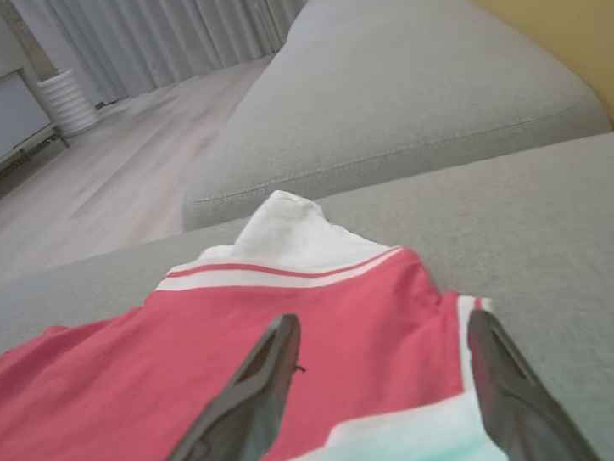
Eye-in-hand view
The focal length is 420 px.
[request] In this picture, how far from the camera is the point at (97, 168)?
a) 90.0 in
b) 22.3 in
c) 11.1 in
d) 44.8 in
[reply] a)
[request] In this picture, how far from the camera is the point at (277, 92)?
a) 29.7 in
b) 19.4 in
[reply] a)
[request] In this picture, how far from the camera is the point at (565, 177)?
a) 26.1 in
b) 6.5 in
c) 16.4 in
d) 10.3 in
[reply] d)
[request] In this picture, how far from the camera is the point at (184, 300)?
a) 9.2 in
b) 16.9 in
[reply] a)
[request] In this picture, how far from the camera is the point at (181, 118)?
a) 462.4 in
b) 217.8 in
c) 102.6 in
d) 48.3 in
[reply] c)
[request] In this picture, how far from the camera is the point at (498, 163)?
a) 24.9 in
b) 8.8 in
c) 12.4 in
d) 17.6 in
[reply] c)
